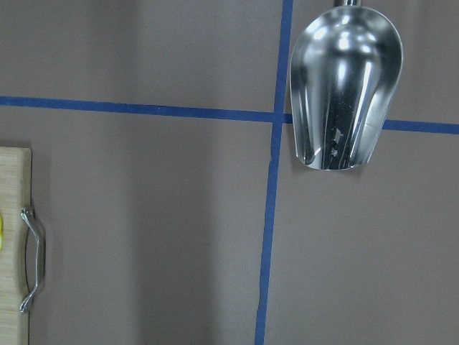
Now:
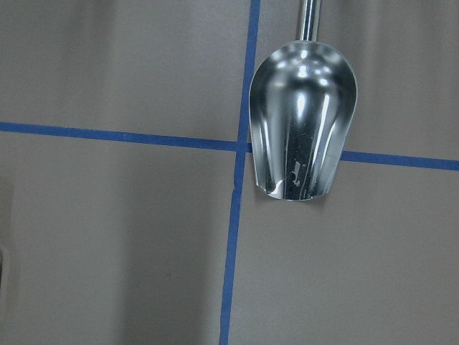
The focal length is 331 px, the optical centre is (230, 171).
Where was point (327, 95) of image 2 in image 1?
[369, 62]
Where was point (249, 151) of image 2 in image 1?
[287, 121]
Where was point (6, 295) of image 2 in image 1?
[52, 267]
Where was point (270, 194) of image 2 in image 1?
[308, 164]
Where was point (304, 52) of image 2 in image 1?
[346, 17]
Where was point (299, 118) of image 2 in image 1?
[339, 87]
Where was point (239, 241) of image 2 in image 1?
[277, 211]
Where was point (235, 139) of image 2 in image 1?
[271, 110]
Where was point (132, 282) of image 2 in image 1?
[173, 252]
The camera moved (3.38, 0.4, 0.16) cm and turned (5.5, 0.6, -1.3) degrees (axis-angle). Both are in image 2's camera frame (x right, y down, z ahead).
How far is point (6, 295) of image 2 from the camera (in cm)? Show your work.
Same point in image 1: (52, 267)
Lens distortion: small
Corrected for the turn = (52, 267) rotated by (-5.5, -0.6, 1.3) degrees = (39, 299)
Disparity in x = 39 - 6 = 33 px
Pixels from centre = 39 - 230 = -191 px
Depth = (focal length * move right - pixels from centre * move ahead) / disparity = (331 * 3.38 - (-191) * 0.16) / 33 = (1118.78 - (-30.56)) / 33 = 1149.34 / 33 = 34.8 cm
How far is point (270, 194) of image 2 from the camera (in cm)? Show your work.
Same point in image 1: (308, 164)
Lens distortion: small
Corrected for the turn = (308, 164) rotated by (-5.5, -0.6, 1.3) degrees = (304, 198)
Disparity in x = 304 - 270 = 34 px
Pixels from centre = 304 - 230 = 74 px
Depth = (focal length * move right - pixels from centre * move ahead) / disparity = (331 * 3.38 - 74 * 0.16) / 34 = (1118.78 - 11.84) / 34 = 1106.94 / 34 = 32.6 cm
